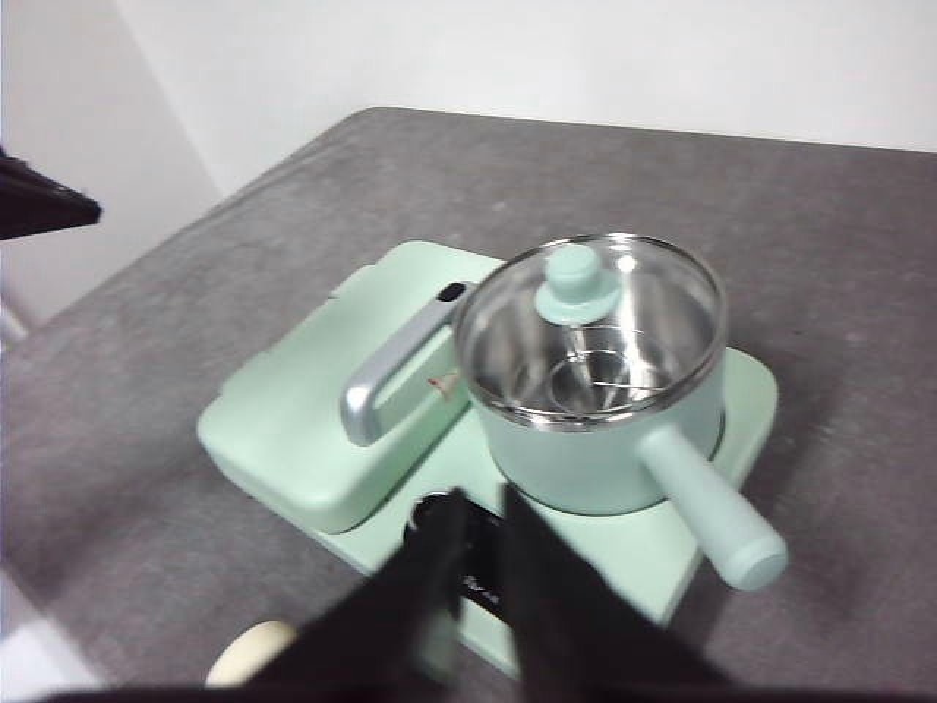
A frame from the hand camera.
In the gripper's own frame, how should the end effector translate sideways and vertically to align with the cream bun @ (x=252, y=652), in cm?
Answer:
left 13.6 and down 23.9
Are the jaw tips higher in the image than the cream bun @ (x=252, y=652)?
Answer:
yes
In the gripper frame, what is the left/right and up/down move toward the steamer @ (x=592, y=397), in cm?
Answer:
right 6.6 and down 9.7
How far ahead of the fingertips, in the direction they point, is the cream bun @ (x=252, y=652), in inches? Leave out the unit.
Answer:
7.8
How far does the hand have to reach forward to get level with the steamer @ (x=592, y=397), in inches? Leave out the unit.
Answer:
9.9
